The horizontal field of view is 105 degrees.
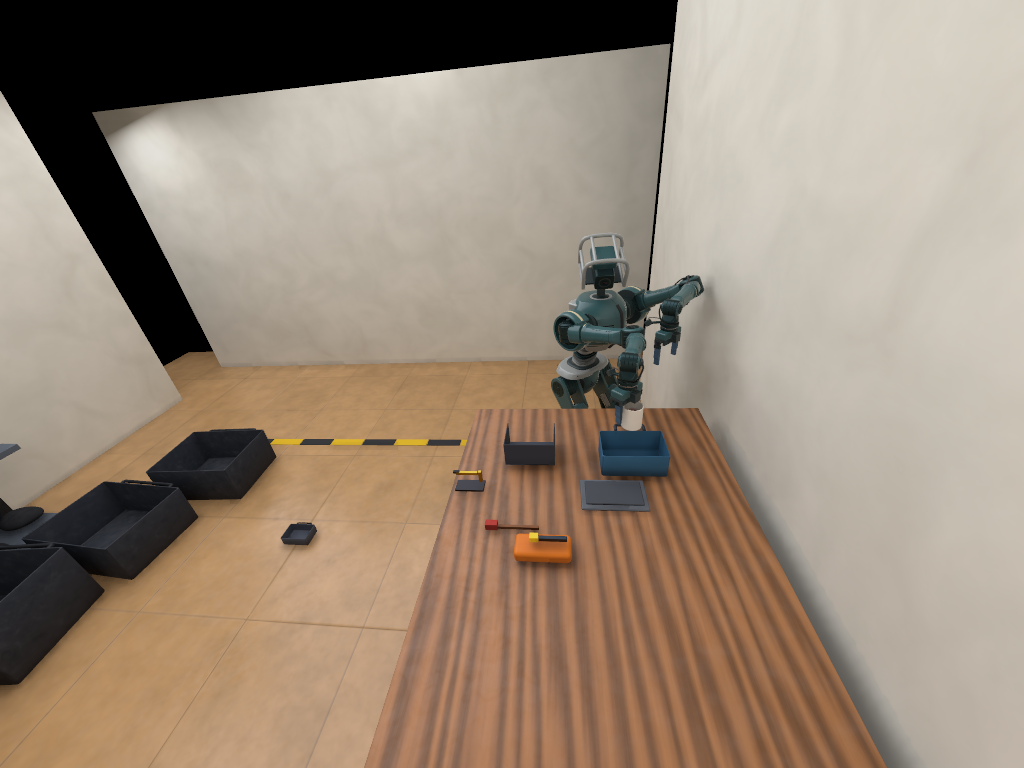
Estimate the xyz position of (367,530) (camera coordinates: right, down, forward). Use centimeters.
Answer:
(-85.2, 86.4, 234.7)

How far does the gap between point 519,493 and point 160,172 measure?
4385 mm

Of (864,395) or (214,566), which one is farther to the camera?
(214,566)

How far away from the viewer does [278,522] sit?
96.63 inches

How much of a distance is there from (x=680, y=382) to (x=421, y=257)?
255.4 centimetres

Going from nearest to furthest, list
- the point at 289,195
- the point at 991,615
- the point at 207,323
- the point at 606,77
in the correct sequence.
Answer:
the point at 991,615 → the point at 606,77 → the point at 289,195 → the point at 207,323

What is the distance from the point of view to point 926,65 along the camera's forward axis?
688 millimetres

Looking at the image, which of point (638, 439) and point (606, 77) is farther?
point (606, 77)

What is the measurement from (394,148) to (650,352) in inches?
101.87

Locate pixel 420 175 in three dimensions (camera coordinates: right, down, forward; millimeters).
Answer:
(-756, -1722, 3287)

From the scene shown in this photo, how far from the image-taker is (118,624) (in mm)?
1965

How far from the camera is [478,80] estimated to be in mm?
2921

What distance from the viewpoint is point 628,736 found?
30.33 inches

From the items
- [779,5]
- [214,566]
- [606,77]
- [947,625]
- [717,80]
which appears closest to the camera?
[947,625]

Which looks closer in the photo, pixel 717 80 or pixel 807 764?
pixel 807 764

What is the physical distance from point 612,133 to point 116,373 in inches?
176.04

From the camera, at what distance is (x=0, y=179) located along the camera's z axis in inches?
104.91

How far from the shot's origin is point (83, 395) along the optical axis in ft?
10.198

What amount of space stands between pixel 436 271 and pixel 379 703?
10.274 ft

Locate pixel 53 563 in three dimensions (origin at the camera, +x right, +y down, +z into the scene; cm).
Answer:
(-220.3, 86.2, 191.2)

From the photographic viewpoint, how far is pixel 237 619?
1.940 m

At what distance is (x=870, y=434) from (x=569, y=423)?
96.8cm

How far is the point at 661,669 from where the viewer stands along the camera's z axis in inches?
33.97
